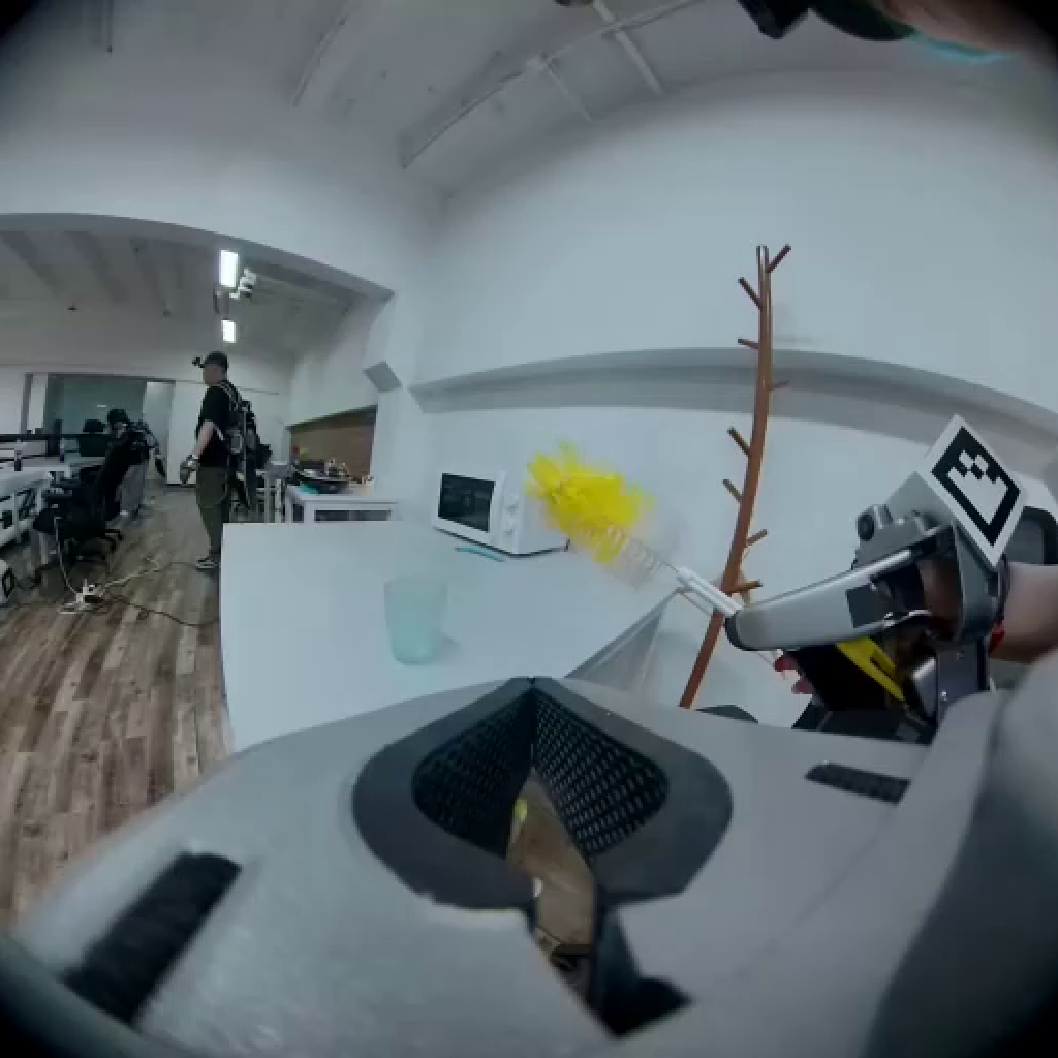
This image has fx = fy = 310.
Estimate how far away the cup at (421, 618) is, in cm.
37.4
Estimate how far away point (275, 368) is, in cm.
401.1
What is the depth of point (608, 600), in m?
0.690
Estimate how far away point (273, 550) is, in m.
0.635
